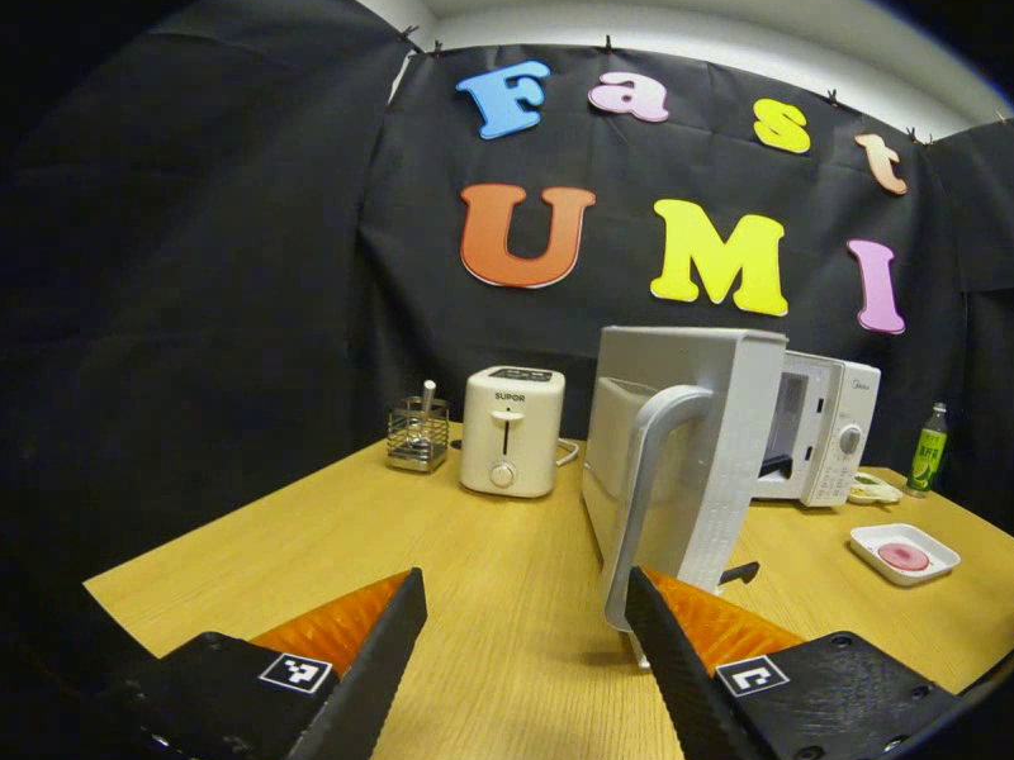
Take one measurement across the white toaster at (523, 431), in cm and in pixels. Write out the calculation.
True size ~ 11.9 cm
Edges: (463, 426), (558, 435)
Size in the image = sqrt((558 - 463)**2 + (435 - 426)**2) = 95 px
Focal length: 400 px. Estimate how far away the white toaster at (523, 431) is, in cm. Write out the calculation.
Distance from the camera = focal length * true size / size in the image = 400 * 11.9 / 95 = 50.1 cm
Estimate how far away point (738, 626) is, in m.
0.092
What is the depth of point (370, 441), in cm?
97.0
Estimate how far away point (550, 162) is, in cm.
85.9
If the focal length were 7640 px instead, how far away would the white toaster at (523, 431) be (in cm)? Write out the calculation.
Distance from the camera = focal length * true size / size in the image = 7640 * 11.9 / 95 = 957.0 cm
